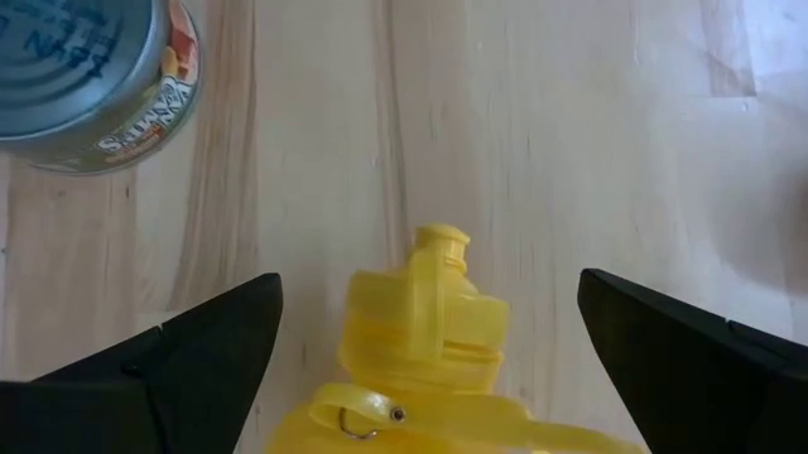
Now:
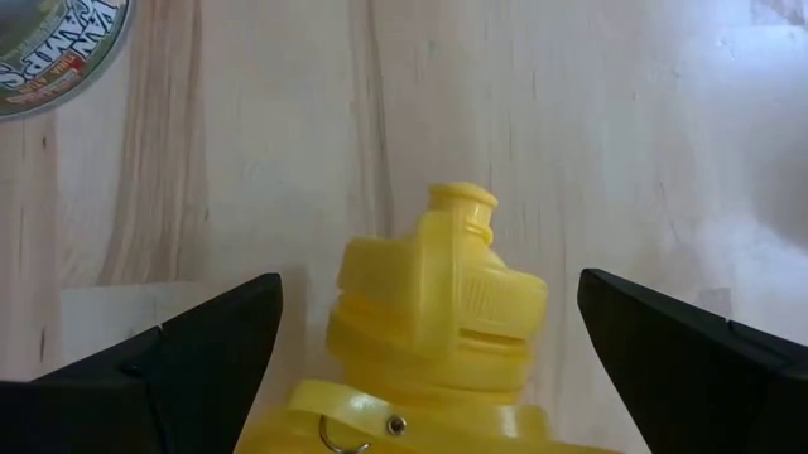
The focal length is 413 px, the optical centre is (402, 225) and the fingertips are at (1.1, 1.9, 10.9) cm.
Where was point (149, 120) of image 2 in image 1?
[211, 173]
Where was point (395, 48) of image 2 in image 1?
[414, 112]
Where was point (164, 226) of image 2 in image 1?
[222, 259]
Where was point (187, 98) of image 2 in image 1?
[243, 155]
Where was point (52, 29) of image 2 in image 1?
[148, 108]
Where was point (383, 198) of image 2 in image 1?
[402, 232]
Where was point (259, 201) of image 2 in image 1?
[299, 237]
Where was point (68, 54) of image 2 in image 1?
[155, 125]
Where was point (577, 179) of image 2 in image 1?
[565, 218]
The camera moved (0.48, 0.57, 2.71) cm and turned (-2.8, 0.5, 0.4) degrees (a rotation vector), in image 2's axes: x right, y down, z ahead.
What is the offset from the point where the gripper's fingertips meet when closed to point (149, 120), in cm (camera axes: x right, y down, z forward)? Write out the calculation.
Same point in image 1: (211, 173)
Lens distortion: small
With the camera's turn undone = (211, 173) rotated by (2.8, -0.5, -0.4) degrees = (205, 153)
Shift in x = 205 - 149 = 56 px
Pixels from centre = 205 - 402 = -197 px
Depth = (focal length * move right - pixels from centre * move ahead) / shift = (413 * 0.48 - (-197) * 2.71) / 56 = (198.24 - (-533.87)) / 56 = 732.11 / 56 = 13.1 cm
Right of the camera = (x - centre x) * depth / focal length = (149 - 402) * 13.1 / 413 = -8.0 cm
Down from the camera = (y - centre y) * depth / focal length = (120 - 225) * 13.1 / 413 = -3.3 cm
Offset = (right, down, depth) - fingertips = (-8.0, -3.3, 13.1) - (1.1, 1.9, 10.9) = (-9.1, -5.2, 2.2) cm
Between the fingers? no
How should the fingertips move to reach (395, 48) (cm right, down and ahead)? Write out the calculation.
Same point in image 1: (414, 112)
Lens distortion: small
With the camera's turn undone = (414, 112) rotated by (2.8, -0.5, -0.4) degrees = (410, 90)
Shift in y = 90 - 48 = 42 px
Pixels from centre = 90 - 225 = -135 px
Depth = (focal length * move down - pixels from centre * move ahead) / shift = (413 * 0.57 - (-135) * 2.71) / 42 = (235.41 - (-365.85)) / 42 = 601.26 / 42 = 14.3 cm
Right of the camera = (x - centre x) * depth / focal length = (395 - 402) * 14.3 / 413 = -0.2 cm
Down from the camera = (y - centre y) * depth / focal length = (48 - 225) * 14.3 / 413 = -6.1 cm
Offset = (right, down, depth) - fingertips = (-0.2, -6.1, 14.3) - (1.1, 1.9, 10.9) = (-1.3, -8.0, 3.4) cm
Between the fingers? no
